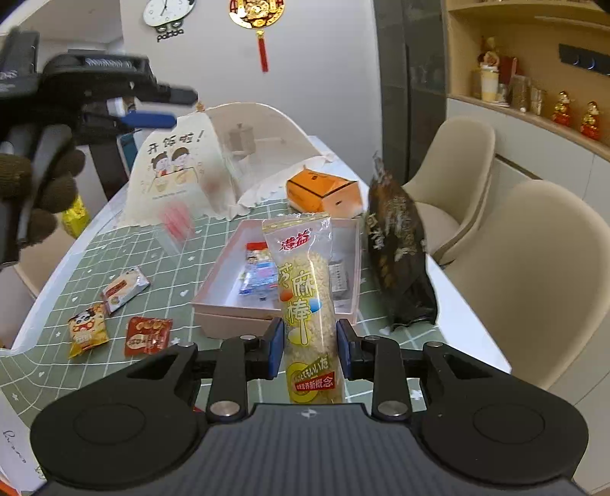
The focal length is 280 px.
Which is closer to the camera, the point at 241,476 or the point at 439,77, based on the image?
the point at 241,476

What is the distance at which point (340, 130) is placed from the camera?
1.961 m

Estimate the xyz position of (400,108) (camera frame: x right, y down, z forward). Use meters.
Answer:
(0.600, -0.965, 1.593)

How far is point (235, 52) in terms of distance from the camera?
152.6 cm

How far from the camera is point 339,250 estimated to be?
466 mm

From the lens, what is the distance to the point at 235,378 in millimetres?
69

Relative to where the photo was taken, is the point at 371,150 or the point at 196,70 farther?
the point at 371,150

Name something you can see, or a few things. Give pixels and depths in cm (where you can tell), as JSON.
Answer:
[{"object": "orange box", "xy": [324, 191], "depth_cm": 51.4}, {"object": "pink open box", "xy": [214, 275], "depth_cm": 37.4}, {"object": "white mesh food cover", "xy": [214, 160]}, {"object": "dark snack bag", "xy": [400, 252], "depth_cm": 32.1}]

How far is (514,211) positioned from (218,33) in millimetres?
2001

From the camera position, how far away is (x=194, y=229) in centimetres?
60.0

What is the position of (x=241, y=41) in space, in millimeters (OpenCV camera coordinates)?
(-451, -1464, 1487)

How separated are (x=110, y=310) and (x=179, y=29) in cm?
199.2

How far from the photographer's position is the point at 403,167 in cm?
178.9

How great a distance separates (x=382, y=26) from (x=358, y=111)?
0.698 metres

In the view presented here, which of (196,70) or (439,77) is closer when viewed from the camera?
(439,77)

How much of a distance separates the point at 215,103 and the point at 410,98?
1.303 metres

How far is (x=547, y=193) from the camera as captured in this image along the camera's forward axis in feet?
1.359

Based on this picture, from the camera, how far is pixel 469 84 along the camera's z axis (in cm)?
103.1
